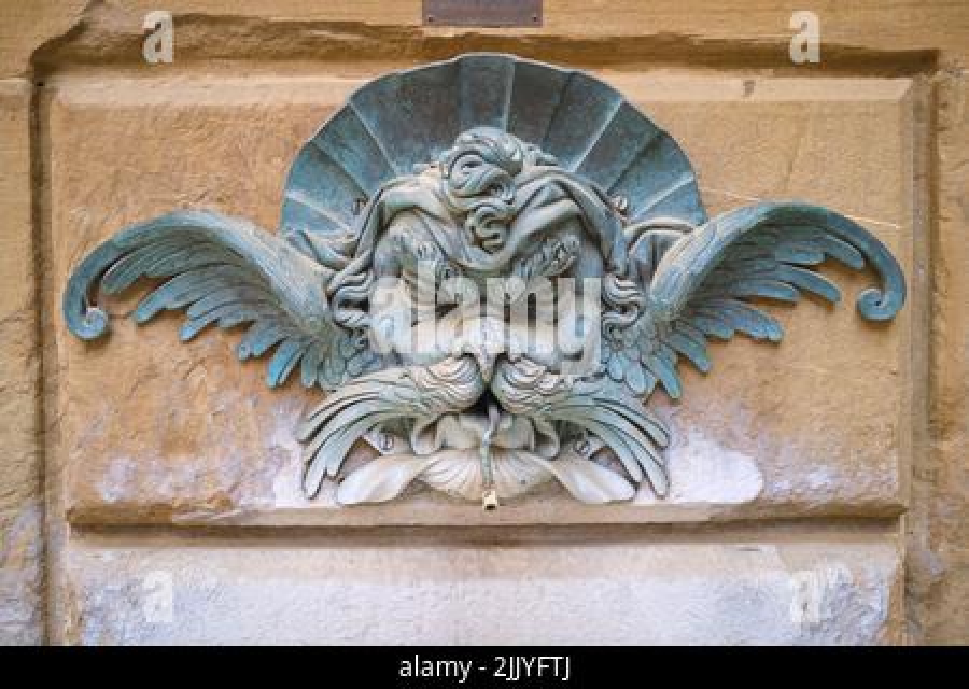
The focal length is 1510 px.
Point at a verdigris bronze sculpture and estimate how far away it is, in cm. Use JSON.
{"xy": [485, 280], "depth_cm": 175.6}
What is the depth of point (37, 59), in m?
1.84
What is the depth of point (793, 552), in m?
1.87
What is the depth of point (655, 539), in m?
1.87
